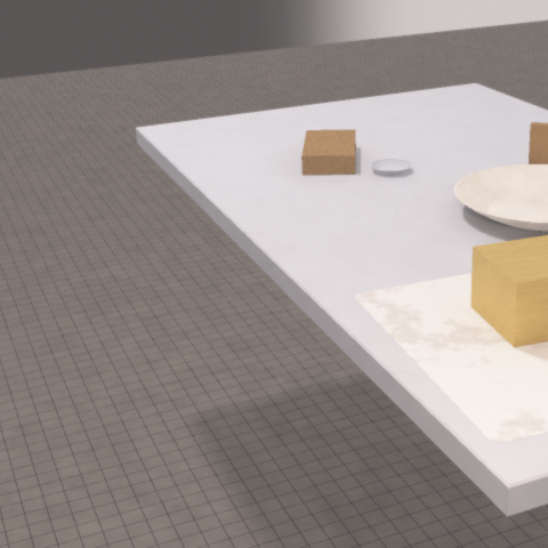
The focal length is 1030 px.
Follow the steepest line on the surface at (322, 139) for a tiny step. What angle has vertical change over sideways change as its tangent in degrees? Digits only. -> 0
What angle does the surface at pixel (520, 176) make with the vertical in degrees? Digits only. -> 59
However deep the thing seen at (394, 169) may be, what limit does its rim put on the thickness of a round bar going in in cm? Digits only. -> 6
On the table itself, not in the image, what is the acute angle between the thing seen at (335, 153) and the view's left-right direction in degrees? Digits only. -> 85
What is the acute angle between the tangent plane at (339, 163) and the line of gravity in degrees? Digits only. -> 0
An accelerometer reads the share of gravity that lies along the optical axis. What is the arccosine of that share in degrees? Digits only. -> 67
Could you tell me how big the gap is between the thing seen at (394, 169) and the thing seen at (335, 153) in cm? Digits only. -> 2
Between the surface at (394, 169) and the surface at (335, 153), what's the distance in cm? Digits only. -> 9
